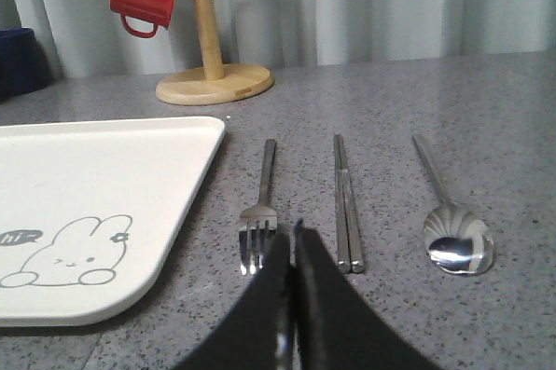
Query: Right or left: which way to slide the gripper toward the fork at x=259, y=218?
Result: left
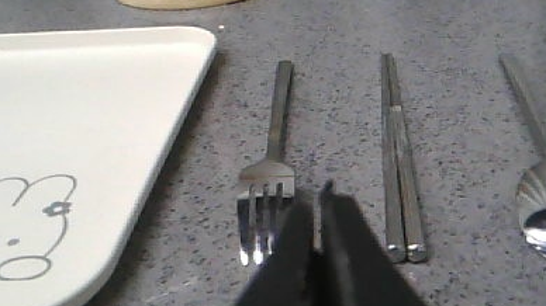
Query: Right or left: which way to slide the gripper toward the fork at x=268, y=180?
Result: left
